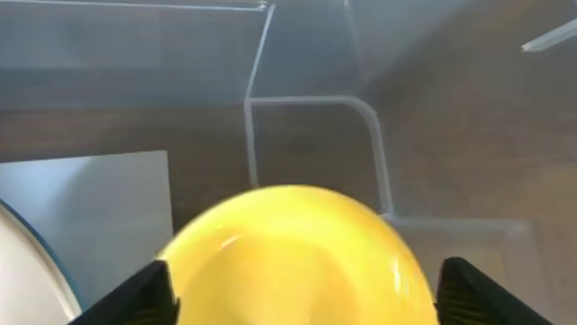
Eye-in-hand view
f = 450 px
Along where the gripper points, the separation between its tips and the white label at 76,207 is 0.091 m.
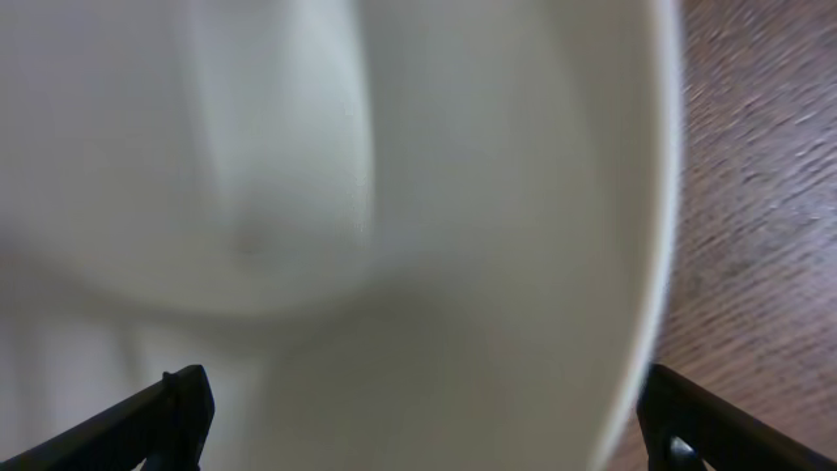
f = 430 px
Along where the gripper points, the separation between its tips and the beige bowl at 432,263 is 0.017 m.
